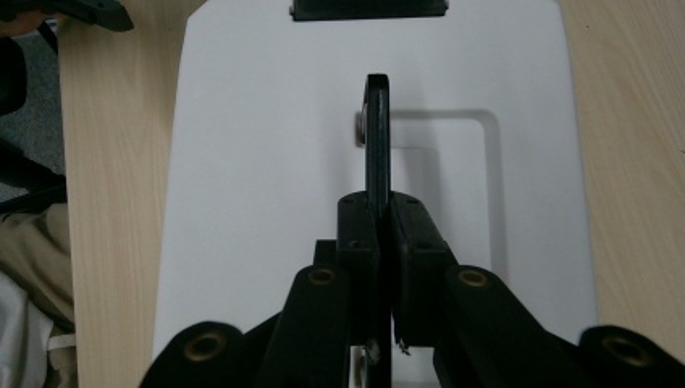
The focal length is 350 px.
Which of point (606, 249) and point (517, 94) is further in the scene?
point (606, 249)

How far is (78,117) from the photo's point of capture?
1.049ft

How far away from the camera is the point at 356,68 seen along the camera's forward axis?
144mm

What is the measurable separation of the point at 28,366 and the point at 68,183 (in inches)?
7.65

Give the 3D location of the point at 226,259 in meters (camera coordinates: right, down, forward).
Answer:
(-0.045, 0.026, 0.137)

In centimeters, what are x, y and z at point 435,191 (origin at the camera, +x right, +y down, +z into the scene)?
(3.7, -0.1, 14.0)

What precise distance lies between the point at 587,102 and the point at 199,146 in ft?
1.004

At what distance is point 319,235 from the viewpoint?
139mm

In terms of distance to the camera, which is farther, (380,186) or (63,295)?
(63,295)

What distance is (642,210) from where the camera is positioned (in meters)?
0.275

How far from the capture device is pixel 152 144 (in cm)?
31.1

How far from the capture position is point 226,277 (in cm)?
13.5

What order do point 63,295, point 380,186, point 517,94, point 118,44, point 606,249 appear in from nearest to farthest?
point 380,186 < point 517,94 < point 606,249 < point 118,44 < point 63,295

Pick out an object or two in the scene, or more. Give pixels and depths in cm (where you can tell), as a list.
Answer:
- white lid (243,162): 14.4 cm
- handle (377,141): 9.7 cm
- black latch (367,8)

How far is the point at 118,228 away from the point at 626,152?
0.428 m

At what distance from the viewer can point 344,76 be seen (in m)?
0.144

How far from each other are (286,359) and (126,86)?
1.158ft

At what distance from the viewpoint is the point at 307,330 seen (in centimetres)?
5.7
